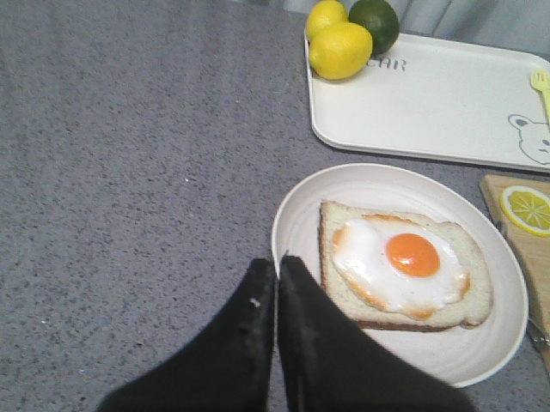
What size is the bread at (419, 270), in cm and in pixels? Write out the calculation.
Physical size ≈ 13.7 cm
Opposite edges: (320, 262), (489, 276)
Apparent size = sqrt((489 - 320)^2 + (276 - 262)^2) = 170 px
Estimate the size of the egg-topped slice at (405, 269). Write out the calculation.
Physical size ≈ 10.3 cm
Opposite edges: (334, 234), (460, 297)
Apparent size = sqrt((460 - 334)^2 + (297 - 234)^2) = 141 px
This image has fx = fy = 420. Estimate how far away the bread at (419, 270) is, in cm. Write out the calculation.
Distance = focal length * physical size / apparent size = 420 * 13.7 / 170 = 33.8 cm
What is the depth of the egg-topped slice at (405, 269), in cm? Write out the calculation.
Distance = focal length * physical size / apparent size = 420 * 10.3 / 141 = 30.7 cm
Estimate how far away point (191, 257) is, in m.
0.323
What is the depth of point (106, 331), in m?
0.276
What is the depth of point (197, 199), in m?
0.362
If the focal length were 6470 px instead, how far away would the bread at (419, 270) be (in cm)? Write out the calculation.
Distance = focal length * physical size / apparent size = 6470 * 13.7 / 170 = 521.4 cm
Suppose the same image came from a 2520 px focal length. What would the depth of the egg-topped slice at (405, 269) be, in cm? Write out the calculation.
Distance = focal length * physical size / apparent size = 2520 * 10.3 / 141 = 184.1 cm
